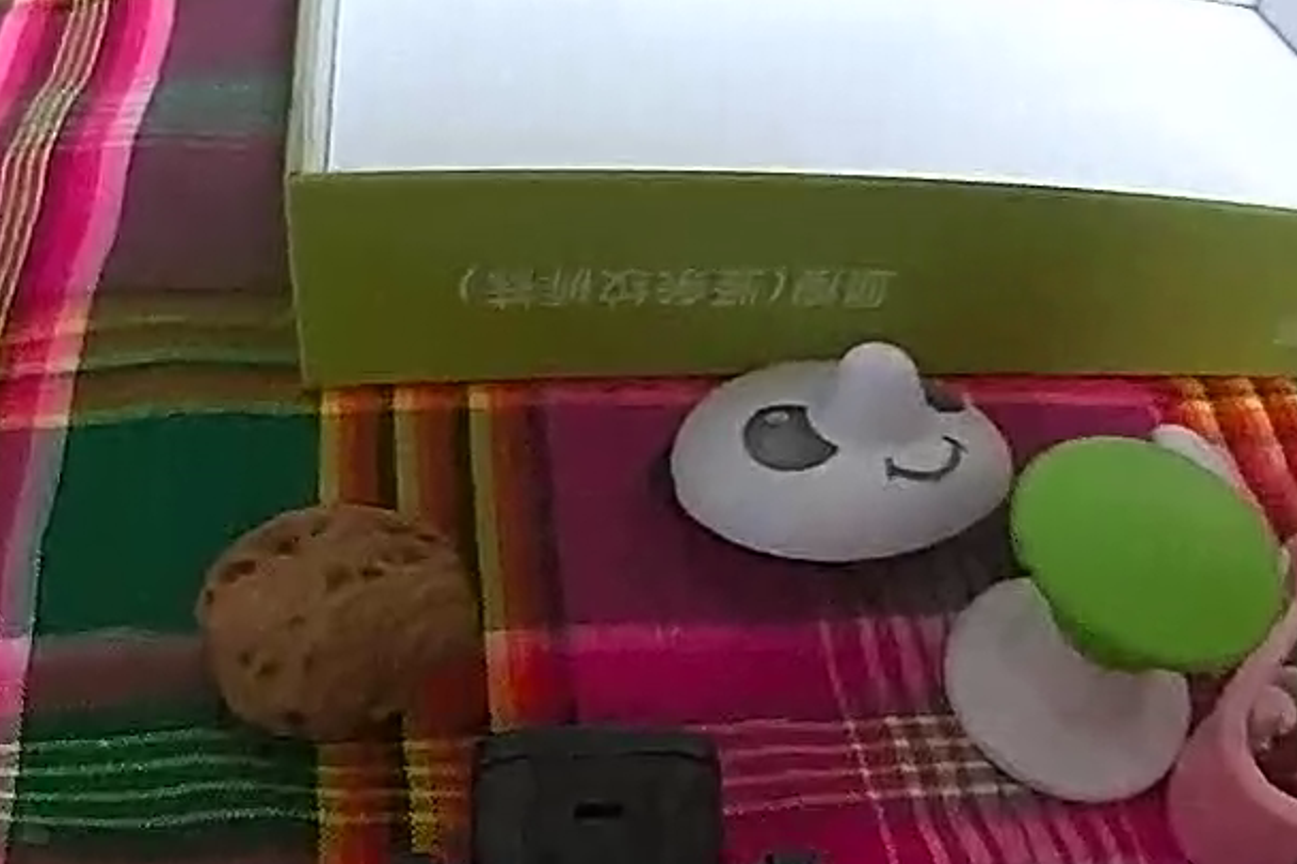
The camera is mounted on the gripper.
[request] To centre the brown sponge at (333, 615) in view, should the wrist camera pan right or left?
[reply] left
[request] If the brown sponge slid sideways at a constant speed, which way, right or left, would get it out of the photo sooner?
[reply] left
